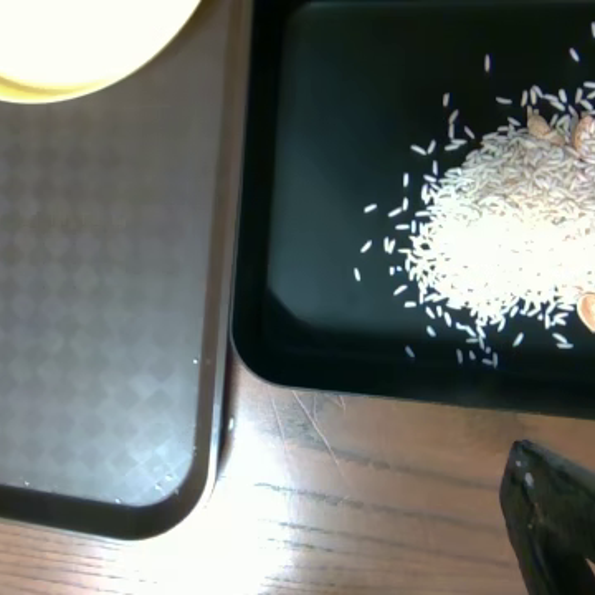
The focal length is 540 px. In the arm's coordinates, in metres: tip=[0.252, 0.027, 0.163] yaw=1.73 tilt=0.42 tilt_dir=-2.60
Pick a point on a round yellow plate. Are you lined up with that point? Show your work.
Round yellow plate: at (23, 50)
Where the gripper would land: (285, 353)
Gap right in the image: about -0.137 m
Gap up in the image: about 0.153 m
Image right, in the arm's axes = (cos(yaw), sin(yaw)) = (cos(1.73), sin(1.73)) = (-0.159, 0.987)
Image up, in the arm's axes = (-sin(yaw), cos(yaw)) = (-0.987, -0.159)
Move = gap right * image right + gap up * image up = -0.137 * (-0.159, 0.987) + 0.153 * (-0.987, -0.159) = (-0.129, -0.160) m
Goal = tip + move = (0.252, 0.027) + (-0.129, -0.160) = (0.123, -0.133) m
Distance to move = sqrt((-0.129)^2 + (-0.160)^2) = 0.206 m
Lined up (within 0.02 m)? 0.206 >= 0.02, so no
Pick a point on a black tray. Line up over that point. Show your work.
Black tray: at (357, 65)
Where the gripper would land: (285, 353)
Gap right in the image: about 0.032 m
Gap up in the image: about 0.137 m
Image right, in the arm's axes = (cos(yaw), sin(yaw)) = (cos(1.73), sin(1.73)) = (-0.159, 0.987)
Image up, in the arm's axes = (-sin(yaw), cos(yaw)) = (-0.987, -0.159)
Move = gap right * image right + gap up * image up = 0.032 * (-0.159, 0.987) + 0.137 * (-0.987, -0.159) = (-0.140, 0.010) m
Goal = tip + move = (0.252, 0.027) + (-0.140, 0.010) = (0.112, 0.037) m
Distance to move = sqrt((-0.140)^2 + 0.010^2) = 0.140 m
Lined up already (within 0.02 m)? 0.140 >= 0.02, so no
